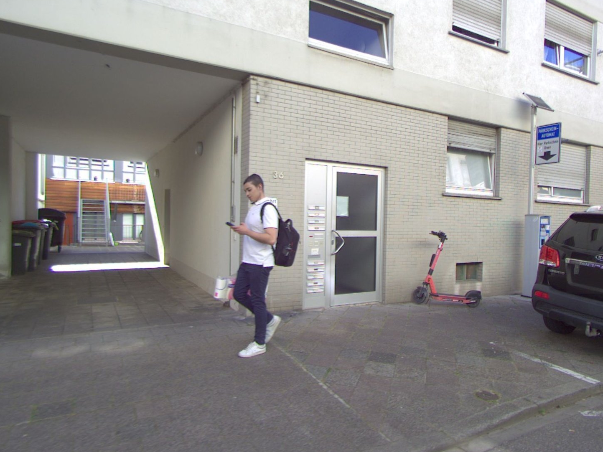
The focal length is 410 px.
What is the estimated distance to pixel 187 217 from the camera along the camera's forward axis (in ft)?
28.6

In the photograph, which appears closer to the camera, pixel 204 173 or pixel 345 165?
pixel 345 165

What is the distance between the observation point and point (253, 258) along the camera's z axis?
4312mm

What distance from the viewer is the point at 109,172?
25.0 m

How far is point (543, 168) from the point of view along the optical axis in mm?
8800

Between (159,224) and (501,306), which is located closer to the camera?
(501,306)

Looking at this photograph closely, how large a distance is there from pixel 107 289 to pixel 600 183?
445 inches

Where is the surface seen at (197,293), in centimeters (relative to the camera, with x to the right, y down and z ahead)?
(-177, 110, 716)

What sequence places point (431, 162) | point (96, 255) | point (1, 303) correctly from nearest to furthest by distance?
point (1, 303)
point (431, 162)
point (96, 255)

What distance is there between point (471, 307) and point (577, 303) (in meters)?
2.16

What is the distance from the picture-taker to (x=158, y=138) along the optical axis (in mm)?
10600

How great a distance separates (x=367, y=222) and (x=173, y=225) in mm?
5014

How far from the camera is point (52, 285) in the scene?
302 inches

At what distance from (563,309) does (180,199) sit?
24.7ft

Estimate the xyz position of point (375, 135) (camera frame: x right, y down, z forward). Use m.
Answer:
(1.20, -1.40, 6.58)

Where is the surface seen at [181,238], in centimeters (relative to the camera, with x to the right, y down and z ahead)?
(-261, 26, 915)

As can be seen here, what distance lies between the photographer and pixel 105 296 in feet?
22.0

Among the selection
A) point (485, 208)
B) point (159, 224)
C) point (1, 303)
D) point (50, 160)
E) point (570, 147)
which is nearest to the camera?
point (1, 303)

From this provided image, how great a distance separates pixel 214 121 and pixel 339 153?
2.21 metres

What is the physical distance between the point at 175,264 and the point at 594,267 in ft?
27.1

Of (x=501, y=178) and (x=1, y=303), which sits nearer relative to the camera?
(x=1, y=303)

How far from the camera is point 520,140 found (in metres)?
8.33

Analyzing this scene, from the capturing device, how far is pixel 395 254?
6895 mm
